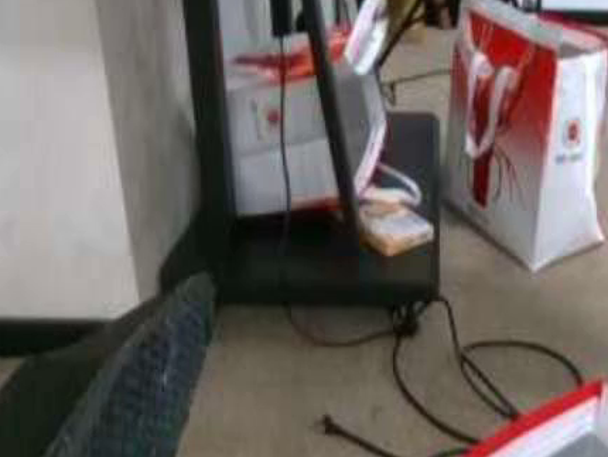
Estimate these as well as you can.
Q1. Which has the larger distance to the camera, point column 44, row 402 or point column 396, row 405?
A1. point column 396, row 405

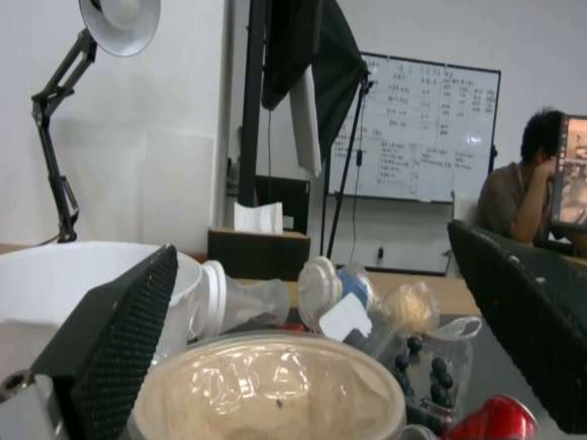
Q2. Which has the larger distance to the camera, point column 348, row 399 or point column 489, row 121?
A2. point column 489, row 121

